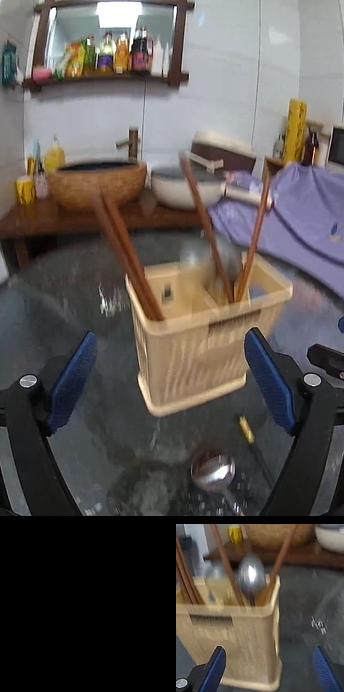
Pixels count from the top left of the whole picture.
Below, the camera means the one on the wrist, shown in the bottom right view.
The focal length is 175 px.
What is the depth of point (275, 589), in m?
0.192
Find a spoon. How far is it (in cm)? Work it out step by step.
Pixel: (251, 579)
Endpoints: (237, 582), (265, 578)
Size in the image = sqrt((265 - 237)^2 + (582 - 578)^2) = 28 px
Actual size: about 3.5 cm
Distance = focal length * actual size / size in the image = 175 * 3.5 / 28 = 21.9 cm
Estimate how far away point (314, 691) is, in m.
0.240
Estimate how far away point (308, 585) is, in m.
0.516
